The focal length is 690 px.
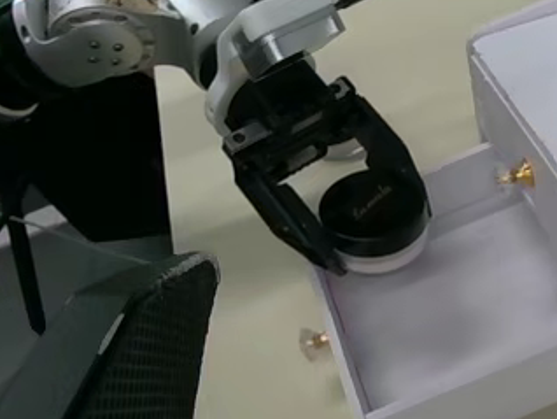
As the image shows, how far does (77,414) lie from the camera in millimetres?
65

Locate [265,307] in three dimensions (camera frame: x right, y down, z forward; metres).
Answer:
(-0.007, 0.060, 0.425)

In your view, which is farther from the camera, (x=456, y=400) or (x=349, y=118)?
(x=349, y=118)

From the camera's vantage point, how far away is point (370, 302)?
39.5 cm

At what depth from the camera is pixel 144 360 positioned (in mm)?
78

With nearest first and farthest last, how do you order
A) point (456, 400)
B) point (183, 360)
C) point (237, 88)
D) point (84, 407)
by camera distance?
point (84, 407)
point (183, 360)
point (456, 400)
point (237, 88)

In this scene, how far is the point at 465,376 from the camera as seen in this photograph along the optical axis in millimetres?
290

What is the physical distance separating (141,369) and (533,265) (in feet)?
1.076

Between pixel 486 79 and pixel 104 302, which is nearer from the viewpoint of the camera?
pixel 104 302

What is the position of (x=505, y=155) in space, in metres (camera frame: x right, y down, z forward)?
(0.121, -0.029, 0.354)

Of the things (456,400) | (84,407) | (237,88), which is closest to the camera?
(84,407)

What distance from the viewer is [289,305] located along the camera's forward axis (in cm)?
42.1

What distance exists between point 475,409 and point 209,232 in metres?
0.245

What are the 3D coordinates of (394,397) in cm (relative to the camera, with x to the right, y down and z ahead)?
(6.0, 9.7, 35.0)

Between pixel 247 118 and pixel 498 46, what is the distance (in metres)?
0.135

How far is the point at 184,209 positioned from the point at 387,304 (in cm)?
18.9

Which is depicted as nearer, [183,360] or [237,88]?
[183,360]

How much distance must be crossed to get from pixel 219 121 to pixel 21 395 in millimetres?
306

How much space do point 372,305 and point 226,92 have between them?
0.476 feet

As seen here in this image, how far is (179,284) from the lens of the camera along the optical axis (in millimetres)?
85

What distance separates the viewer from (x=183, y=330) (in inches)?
3.56

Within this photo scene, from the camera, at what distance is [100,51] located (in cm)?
38.8

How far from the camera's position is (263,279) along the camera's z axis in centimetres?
44.2
